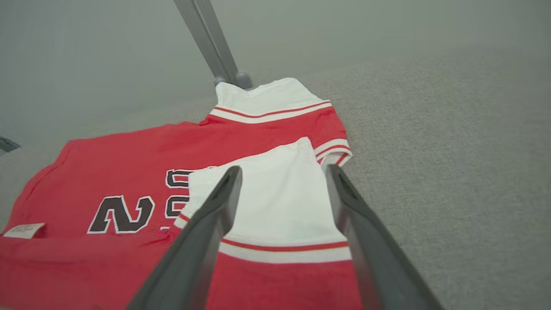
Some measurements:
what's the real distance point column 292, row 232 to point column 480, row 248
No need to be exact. 14 cm
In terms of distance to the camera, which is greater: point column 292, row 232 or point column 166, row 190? point column 166, row 190
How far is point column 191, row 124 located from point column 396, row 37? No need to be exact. 55 cm
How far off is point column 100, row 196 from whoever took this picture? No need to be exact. 26 cm
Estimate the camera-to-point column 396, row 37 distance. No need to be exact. 53 cm
